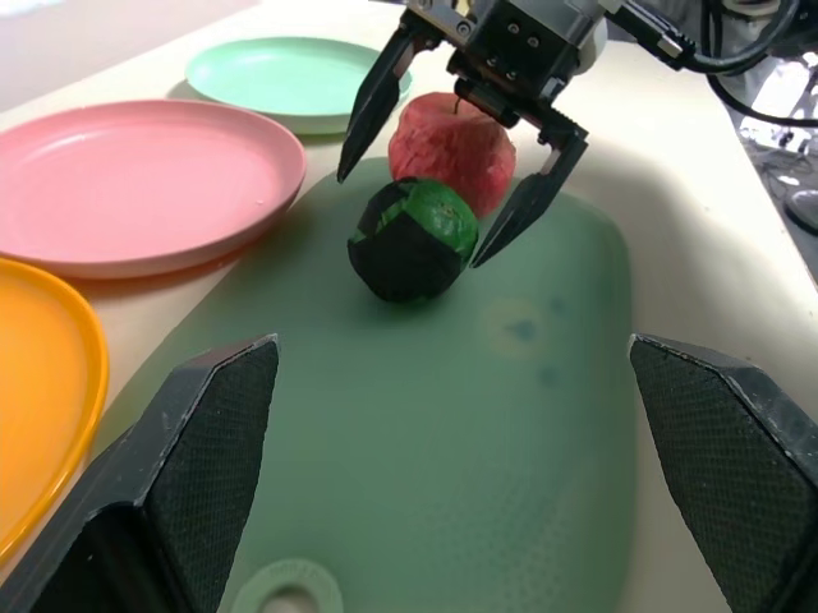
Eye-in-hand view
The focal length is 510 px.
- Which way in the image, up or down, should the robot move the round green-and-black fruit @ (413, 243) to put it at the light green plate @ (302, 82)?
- up
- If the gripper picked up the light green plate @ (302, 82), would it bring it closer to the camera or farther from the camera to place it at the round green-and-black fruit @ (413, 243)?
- closer
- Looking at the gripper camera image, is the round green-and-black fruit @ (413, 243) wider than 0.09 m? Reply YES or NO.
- NO
